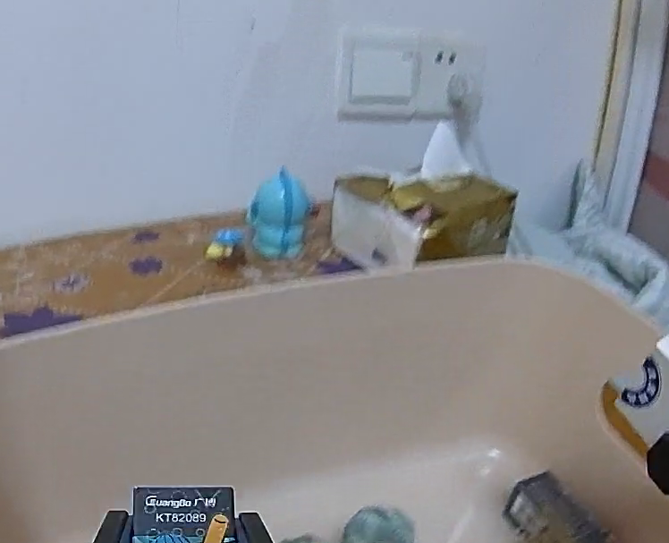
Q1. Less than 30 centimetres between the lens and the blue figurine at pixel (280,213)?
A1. no

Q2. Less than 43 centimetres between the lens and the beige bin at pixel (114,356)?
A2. yes

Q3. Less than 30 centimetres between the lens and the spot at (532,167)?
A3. no

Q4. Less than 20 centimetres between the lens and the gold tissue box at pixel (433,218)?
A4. no

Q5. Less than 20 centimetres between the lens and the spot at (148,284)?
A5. no

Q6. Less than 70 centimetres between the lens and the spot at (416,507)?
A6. yes

